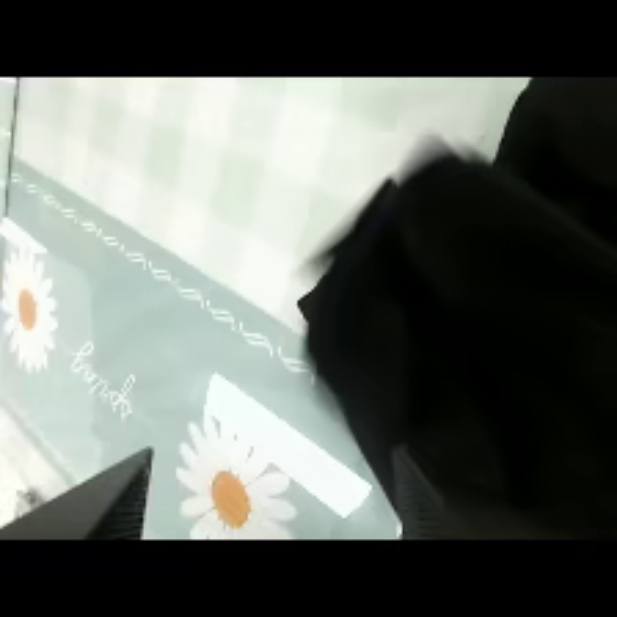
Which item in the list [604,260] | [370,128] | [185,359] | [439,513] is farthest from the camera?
[185,359]

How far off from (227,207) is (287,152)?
0.063 m

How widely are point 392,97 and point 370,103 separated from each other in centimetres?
1.4

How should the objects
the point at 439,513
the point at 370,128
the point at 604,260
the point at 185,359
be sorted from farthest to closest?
1. the point at 185,359
2. the point at 370,128
3. the point at 604,260
4. the point at 439,513

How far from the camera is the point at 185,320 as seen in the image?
0.467 meters

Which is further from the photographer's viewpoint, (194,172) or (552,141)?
(194,172)

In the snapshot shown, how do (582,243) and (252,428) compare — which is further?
(252,428)

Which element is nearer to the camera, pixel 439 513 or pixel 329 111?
pixel 439 513

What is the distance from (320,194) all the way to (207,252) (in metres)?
0.108

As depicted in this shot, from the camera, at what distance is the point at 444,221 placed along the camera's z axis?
27.3 centimetres

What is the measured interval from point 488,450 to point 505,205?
0.108 meters

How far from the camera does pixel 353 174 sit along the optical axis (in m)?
0.343

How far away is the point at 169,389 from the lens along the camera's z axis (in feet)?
1.613

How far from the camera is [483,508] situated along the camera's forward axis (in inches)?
5.85

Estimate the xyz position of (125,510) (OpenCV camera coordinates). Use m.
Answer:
(-0.037, 0.044, 0.165)

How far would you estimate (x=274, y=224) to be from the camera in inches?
15.44

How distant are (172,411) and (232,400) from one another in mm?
75

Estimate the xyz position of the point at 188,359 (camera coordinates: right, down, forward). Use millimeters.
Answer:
(-59, 12, 470)

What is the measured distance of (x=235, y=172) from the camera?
0.412 m

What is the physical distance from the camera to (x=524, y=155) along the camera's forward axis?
26.0 centimetres

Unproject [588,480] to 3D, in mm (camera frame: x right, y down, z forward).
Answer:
(132, 57, 262)

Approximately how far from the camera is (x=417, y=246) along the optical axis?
0.282m

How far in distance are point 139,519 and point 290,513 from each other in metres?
0.245
